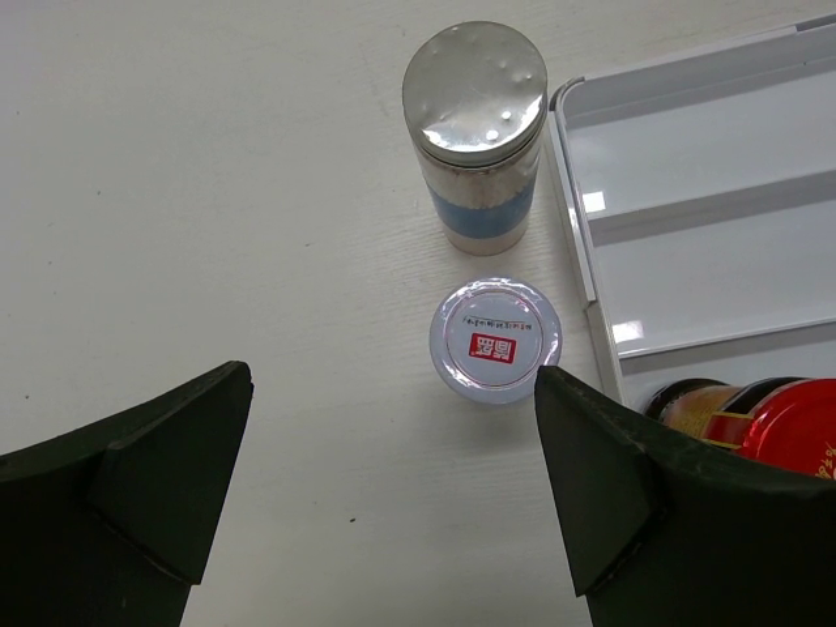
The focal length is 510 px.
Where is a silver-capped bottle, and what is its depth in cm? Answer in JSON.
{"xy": [474, 81], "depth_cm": 19.8}
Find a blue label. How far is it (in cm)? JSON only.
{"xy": [472, 222], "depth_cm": 27.4}
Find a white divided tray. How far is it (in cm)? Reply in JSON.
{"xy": [695, 160], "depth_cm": 31.8}
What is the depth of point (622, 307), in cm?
31.5
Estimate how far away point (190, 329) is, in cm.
37.0
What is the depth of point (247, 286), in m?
0.367
